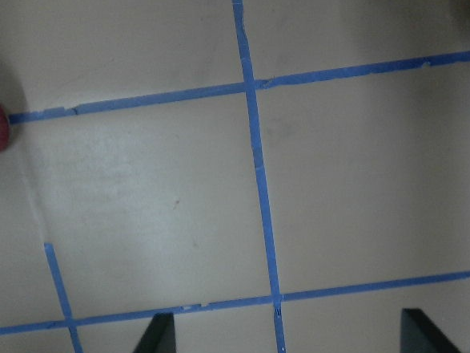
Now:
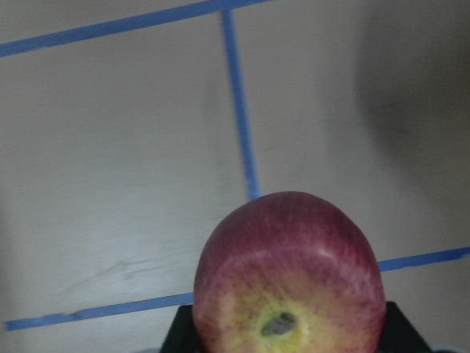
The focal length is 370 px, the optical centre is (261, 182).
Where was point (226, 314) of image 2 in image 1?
out of view
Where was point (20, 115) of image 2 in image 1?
out of view
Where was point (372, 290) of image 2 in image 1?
moved
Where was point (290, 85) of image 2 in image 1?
out of view
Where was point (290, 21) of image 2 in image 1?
out of view
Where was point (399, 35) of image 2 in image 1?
out of view
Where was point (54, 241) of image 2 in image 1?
[36, 39]
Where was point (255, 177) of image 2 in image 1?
out of view
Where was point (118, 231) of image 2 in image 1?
[94, 32]
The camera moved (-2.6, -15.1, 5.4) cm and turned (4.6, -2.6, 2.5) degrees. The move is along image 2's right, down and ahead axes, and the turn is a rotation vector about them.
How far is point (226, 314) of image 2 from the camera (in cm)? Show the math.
Match in image 1: out of view, so can't triangulate
Depth by eye ~ 11.7 cm
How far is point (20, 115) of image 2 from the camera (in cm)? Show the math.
Match in image 1: out of view, so can't triangulate
Depth by eye ~ 30.4 cm
